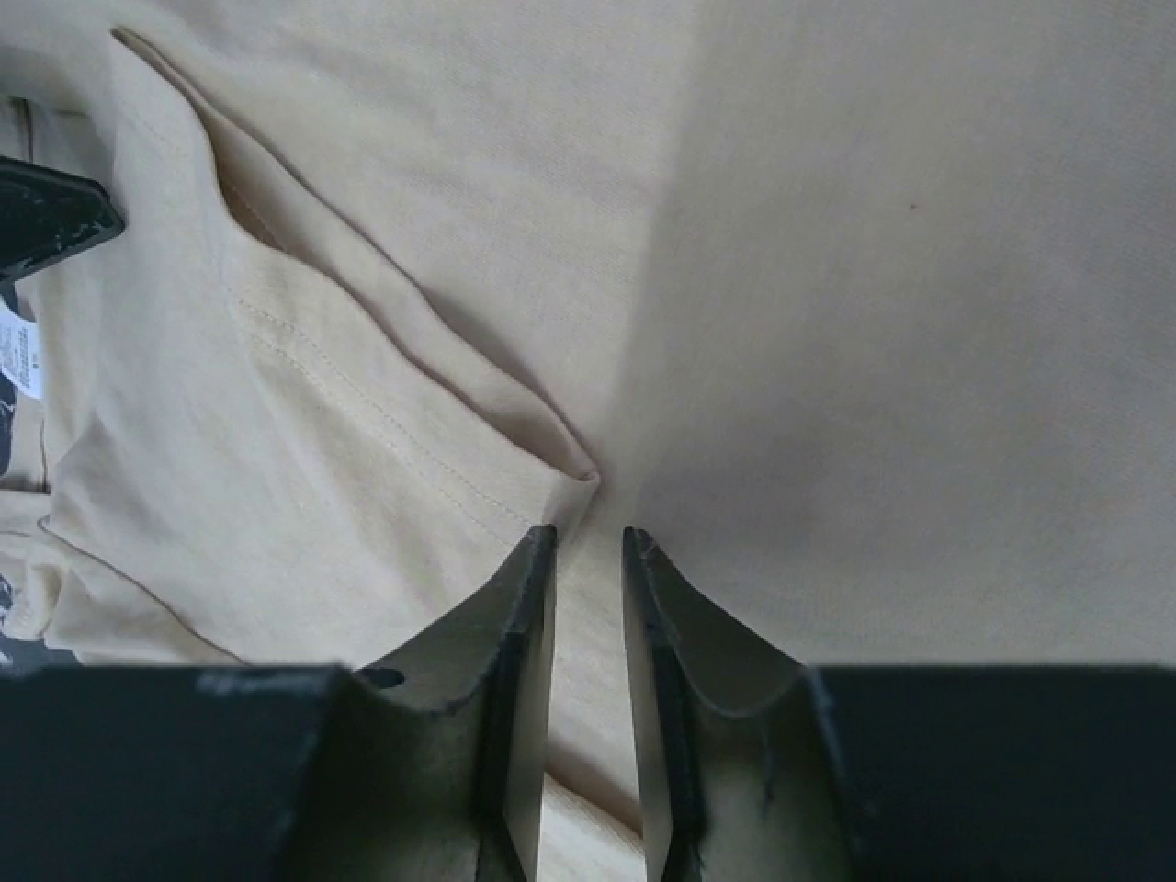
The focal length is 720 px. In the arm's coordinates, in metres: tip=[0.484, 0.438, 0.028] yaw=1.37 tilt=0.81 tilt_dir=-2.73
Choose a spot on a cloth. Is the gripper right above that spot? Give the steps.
Cloth: pixel (822, 261)
Spot straight below the gripper: (608, 530)
Gap right in the picture: about 0.043 m
Gap up in the picture: about 0.056 m
Picture right, in the arm's axes = (cos(yaw), sin(yaw)) = (cos(1.37), sin(1.37)) = (0.199, 0.980)
Picture up, in the arm's axes = (-sin(yaw), cos(yaw)) = (-0.980, 0.199)
Move = gap right * picture right + gap up * picture up = 0.043 * (0.199, 0.980) + 0.056 * (-0.980, 0.199) = (-0.046, 0.053) m
Goal = tip + move = (0.484, 0.438) + (-0.046, 0.053) = (0.438, 0.491) m
Distance to move = sqrt((-0.046)^2 + 0.053^2) = 0.070 m
Lined up (within 0.02 m)? 0.070 >= 0.02, so no
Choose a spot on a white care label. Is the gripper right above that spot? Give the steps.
White care label: pixel (19, 331)
Spot straight below the gripper: (608, 530)
Gap right in the picture: about -0.243 m
Gap up in the picture: about 0.035 m
Picture right, in the arm's axes = (cos(yaw), sin(yaw)) = (cos(1.37), sin(1.37)) = (0.199, 0.980)
Picture up, in the arm's axes = (-sin(yaw), cos(yaw)) = (-0.980, 0.199)
Move = gap right * picture right + gap up * picture up = -0.243 * (0.199, 0.980) + 0.035 * (-0.980, 0.199) = (-0.083, -0.231) m
Goal = tip + move = (0.484, 0.438) + (-0.083, -0.231) = (0.401, 0.207) m
Distance to move = sqrt((-0.083)^2 + (-0.231)^2) = 0.245 m
Lined up (within 0.02 m)? 0.245 >= 0.02, so no
